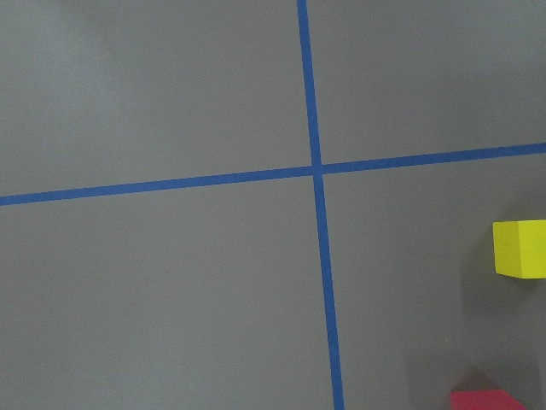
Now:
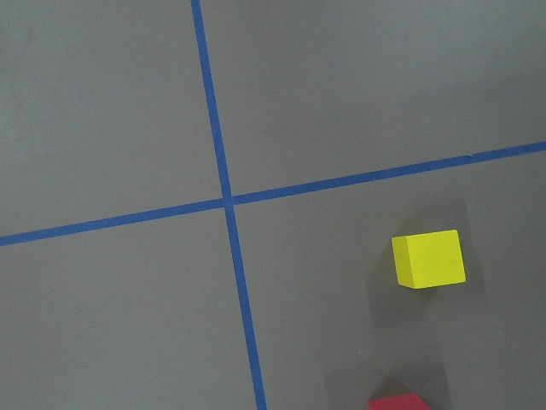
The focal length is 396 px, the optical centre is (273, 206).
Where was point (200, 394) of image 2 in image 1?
[274, 363]
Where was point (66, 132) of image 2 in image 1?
[157, 87]
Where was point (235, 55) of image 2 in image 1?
[336, 15]
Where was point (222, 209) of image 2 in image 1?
[310, 178]
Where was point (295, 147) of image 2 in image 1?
[394, 117]
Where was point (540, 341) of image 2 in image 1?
out of view
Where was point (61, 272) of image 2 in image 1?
[145, 228]
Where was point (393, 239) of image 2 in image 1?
[495, 224]
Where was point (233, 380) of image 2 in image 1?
[309, 353]
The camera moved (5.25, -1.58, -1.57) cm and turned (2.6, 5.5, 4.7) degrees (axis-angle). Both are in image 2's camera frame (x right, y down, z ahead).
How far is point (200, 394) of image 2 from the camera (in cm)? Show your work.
In image 1: (274, 363)
Lens distortion: small
Corrected for the turn = (274, 363) rotated by (-2.6, -5.5, -4.7) degrees = (249, 386)
Parallax in x = 249 - 200 = 49 px
Pixels from centre = 249 - 273 = -24 px
Depth = (focal length × move right - pixels from centre × move ahead) / parallax = (396 × 5.25 - (-24) × (-1.57)) / 49 = (2079 - 37.68) / 49 = 2041.32 / 49 = 41.7 cm
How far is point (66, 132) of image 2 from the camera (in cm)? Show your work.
In image 1: (157, 87)
Lens distortion: small
Corrected for the turn = (157, 87) rotated by (-2.6, -5.5, -4.7) degrees = (107, 114)
Parallax in x = 107 - 66 = 41 px
Pixels from centre = 107 - 273 = -166 px
Depth = (focal length × move right - pixels from centre × move ahead) / parallax = (396 × 5.25 - (-166) × (-1.57)) / 41 = (2079 - 260.62) / 41 = 1818.38 / 41 = 44.4 cm
